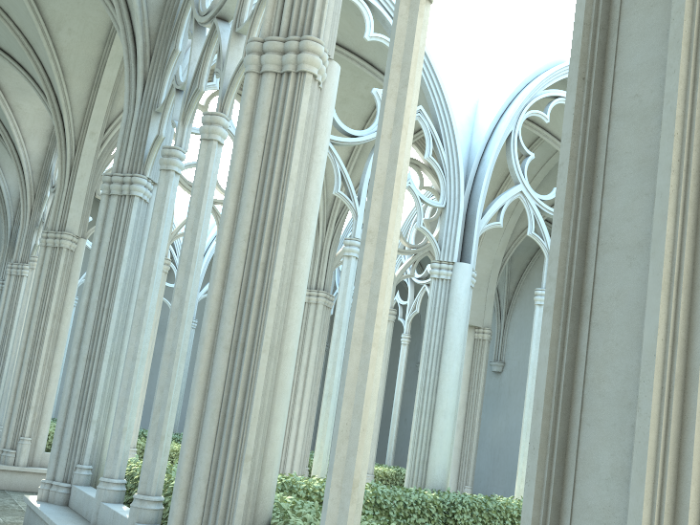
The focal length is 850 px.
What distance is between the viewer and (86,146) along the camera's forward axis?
1415 cm

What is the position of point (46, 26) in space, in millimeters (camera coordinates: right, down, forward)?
(-4621, -3595, 13427)

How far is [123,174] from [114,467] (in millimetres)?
3509

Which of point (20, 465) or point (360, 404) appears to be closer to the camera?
point (360, 404)

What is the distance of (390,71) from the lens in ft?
14.6

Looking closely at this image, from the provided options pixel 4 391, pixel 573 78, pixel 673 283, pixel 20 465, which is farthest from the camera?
pixel 4 391

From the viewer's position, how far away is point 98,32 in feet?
44.8

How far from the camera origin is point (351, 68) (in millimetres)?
14792

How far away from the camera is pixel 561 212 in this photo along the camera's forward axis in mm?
2551

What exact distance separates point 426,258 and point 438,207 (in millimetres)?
14379

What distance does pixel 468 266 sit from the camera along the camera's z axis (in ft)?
38.8

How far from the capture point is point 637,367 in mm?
2245

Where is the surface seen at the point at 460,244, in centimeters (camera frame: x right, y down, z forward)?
(160, -26, 1226)

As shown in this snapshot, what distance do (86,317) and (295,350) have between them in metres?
4.70

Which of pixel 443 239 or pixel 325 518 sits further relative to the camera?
pixel 443 239

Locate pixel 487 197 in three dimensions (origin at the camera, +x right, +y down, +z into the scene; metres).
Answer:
(2.83, -1.34, 17.39)

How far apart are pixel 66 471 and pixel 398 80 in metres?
6.68

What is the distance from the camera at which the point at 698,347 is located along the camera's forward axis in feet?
6.80

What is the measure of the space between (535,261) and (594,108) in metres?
21.1

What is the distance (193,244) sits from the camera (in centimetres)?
725

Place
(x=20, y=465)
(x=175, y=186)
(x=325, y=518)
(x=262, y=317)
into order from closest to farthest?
(x=325, y=518) < (x=262, y=317) < (x=175, y=186) < (x=20, y=465)

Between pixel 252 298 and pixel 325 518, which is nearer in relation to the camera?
pixel 325 518

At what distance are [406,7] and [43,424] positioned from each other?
36.5 ft
